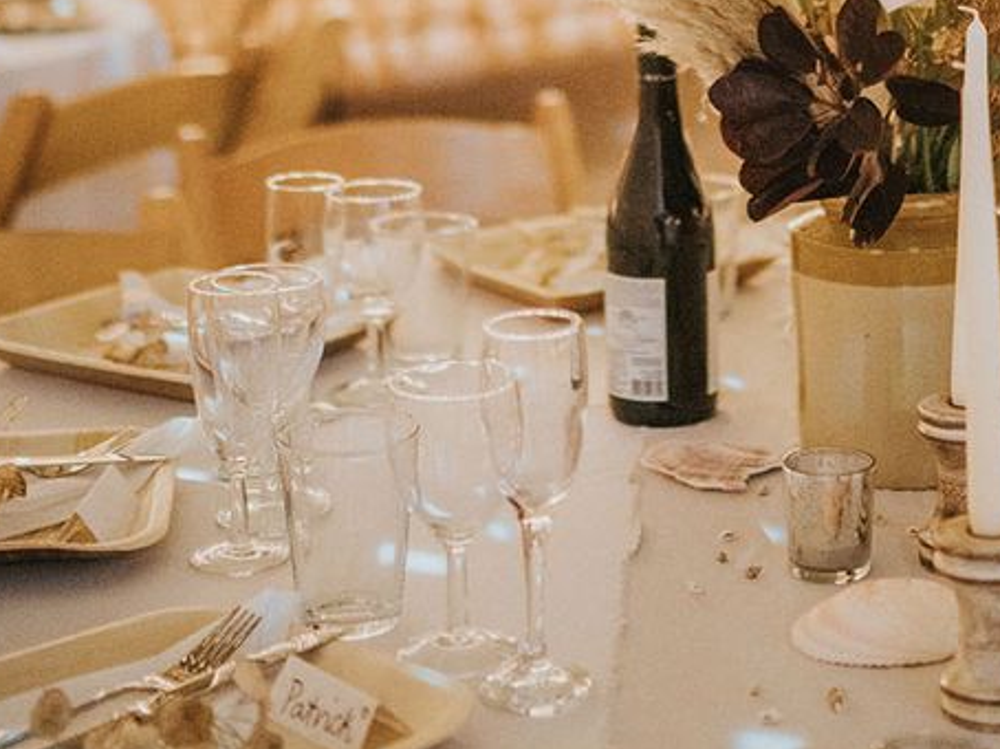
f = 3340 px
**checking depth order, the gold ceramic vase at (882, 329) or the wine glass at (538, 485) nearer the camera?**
wine glass

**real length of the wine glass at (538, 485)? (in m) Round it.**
0.2

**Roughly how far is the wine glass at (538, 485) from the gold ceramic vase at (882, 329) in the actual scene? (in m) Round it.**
0.3

